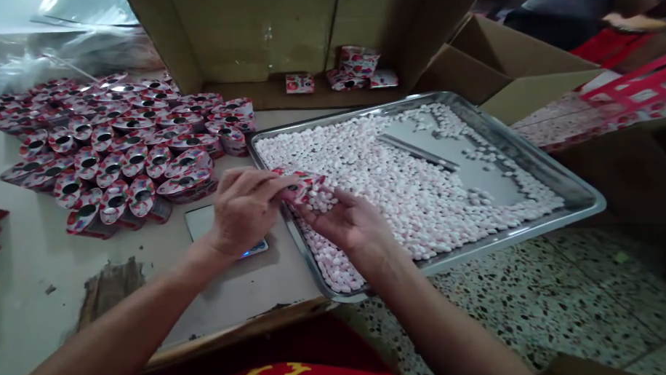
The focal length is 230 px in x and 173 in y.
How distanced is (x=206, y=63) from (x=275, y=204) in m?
0.515

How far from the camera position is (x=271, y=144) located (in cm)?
44.2

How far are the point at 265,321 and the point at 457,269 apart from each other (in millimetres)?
1181

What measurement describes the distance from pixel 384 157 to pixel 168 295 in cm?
44.5

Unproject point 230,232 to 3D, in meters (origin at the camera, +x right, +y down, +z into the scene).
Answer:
(-0.117, 0.069, 0.247)

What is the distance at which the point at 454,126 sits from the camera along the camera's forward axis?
55.4 cm

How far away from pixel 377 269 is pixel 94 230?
0.398 m

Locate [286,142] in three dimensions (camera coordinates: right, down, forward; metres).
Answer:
(-0.097, -0.124, 0.450)

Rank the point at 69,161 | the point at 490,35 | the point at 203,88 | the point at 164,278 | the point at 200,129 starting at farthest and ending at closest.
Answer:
1. the point at 490,35
2. the point at 203,88
3. the point at 200,129
4. the point at 69,161
5. the point at 164,278

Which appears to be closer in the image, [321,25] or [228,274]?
[228,274]

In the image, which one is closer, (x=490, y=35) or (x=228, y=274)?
(x=228, y=274)

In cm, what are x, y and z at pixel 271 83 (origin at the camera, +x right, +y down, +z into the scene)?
(-15.8, -36.2, 55.2)

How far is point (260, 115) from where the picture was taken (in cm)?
49.3

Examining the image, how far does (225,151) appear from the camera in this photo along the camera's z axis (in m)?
0.416

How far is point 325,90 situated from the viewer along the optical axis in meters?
0.568

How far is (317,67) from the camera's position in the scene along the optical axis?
1.814ft

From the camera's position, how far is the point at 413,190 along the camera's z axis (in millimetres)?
453

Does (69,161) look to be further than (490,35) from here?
No

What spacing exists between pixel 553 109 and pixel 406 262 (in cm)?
257.0

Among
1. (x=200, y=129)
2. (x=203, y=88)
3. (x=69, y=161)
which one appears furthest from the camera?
(x=203, y=88)

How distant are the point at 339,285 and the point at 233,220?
0.633 ft

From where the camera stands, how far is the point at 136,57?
1.542ft

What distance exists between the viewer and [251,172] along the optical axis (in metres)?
0.242
